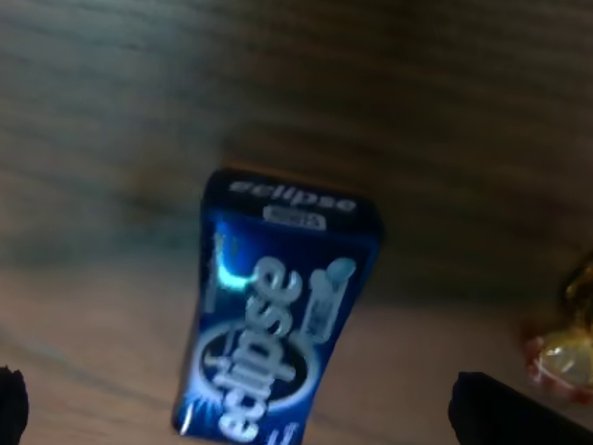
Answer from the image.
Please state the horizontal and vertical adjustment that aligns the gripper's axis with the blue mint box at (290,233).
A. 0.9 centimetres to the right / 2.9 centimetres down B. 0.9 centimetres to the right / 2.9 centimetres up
B
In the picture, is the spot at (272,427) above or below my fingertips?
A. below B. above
A
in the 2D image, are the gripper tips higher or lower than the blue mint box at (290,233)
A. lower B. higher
A
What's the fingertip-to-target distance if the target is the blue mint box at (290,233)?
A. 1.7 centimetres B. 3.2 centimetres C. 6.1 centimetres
B
